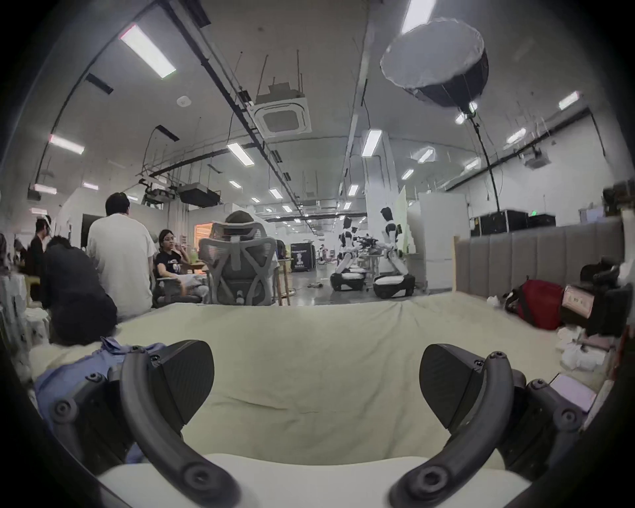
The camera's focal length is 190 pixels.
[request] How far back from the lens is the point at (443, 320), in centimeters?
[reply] 62.8 cm
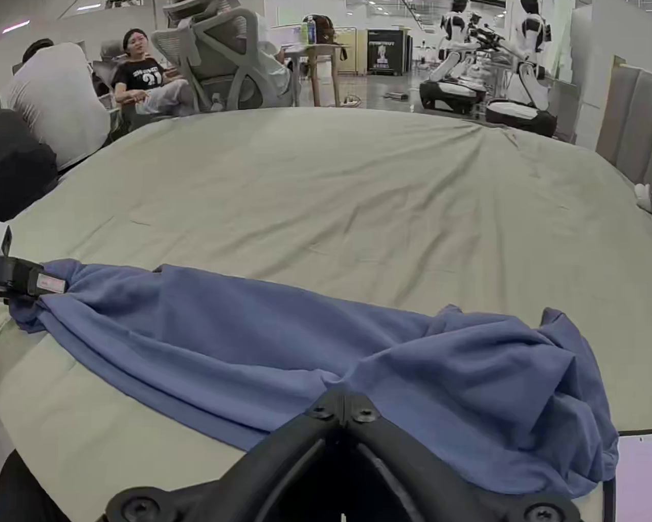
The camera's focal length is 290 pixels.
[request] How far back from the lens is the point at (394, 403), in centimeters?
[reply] 15.3 cm
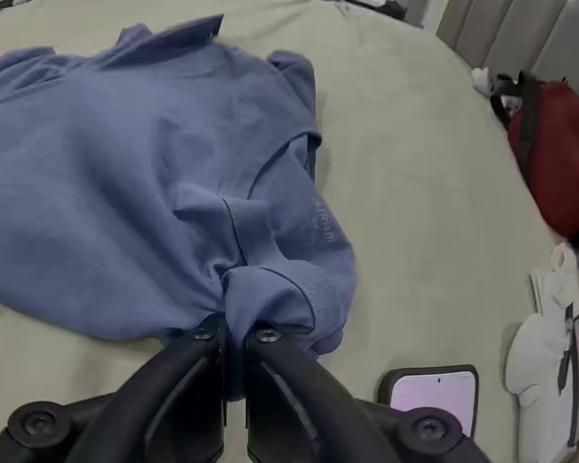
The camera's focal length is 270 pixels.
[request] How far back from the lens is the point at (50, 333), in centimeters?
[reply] 10.1 cm
